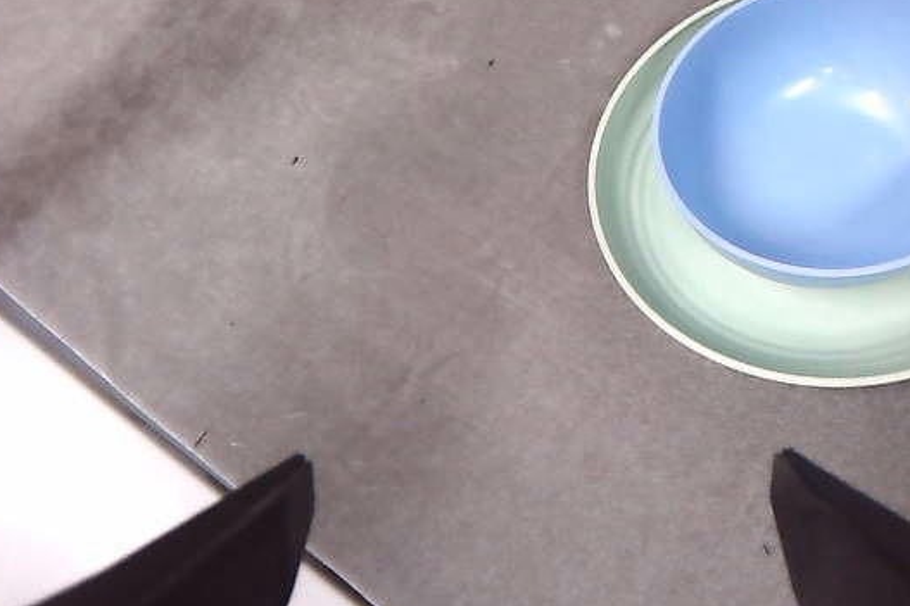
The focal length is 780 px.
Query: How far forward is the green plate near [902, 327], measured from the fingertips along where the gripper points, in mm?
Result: Measured along the approach axis, the fingertips are short of the green plate near [902, 327] by 186 mm.
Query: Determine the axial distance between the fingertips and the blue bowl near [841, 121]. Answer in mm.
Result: The remaining forward travel before the fingers are even with the blue bowl near [841, 121] is 263 mm.
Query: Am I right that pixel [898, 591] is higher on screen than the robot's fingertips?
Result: No.
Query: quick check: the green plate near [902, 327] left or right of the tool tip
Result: Measured against the claw, the green plate near [902, 327] lies right.
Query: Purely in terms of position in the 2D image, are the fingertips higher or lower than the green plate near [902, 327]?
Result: The fingertips are lower in the 2D image.
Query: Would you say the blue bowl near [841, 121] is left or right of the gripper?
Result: Horizontally, the blue bowl near [841, 121] is offset from the gripper to the right.
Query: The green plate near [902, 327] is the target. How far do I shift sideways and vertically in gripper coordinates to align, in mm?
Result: The alignment correction needed for the green plate near [902, 327] in the tool frame is 146 mm right and 56 mm down.
